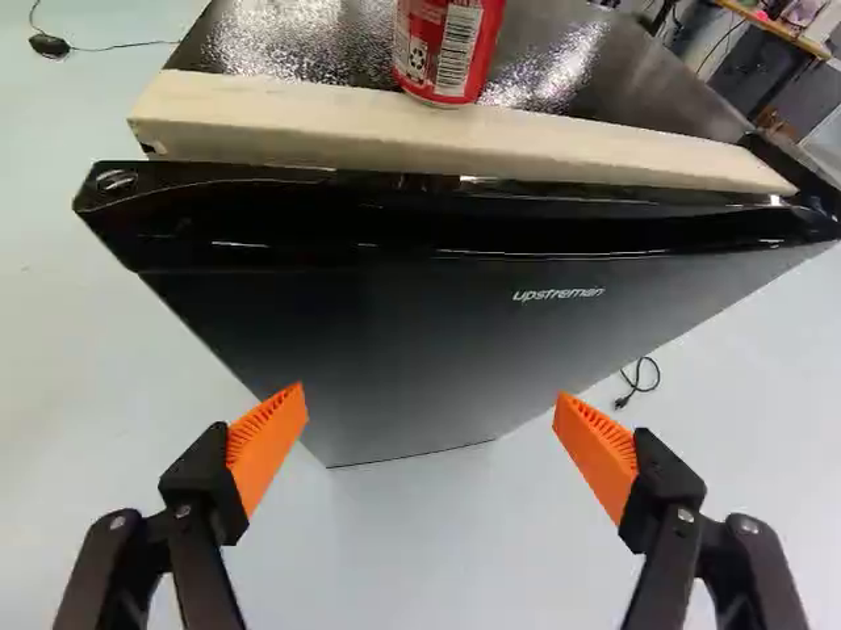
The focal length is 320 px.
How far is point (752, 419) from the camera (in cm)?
112.6
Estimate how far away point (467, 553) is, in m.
0.752
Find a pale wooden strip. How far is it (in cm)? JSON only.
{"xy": [304, 125], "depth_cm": 15.9}
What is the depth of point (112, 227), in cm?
13.3
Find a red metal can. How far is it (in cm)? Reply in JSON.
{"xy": [446, 45], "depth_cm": 16.0}
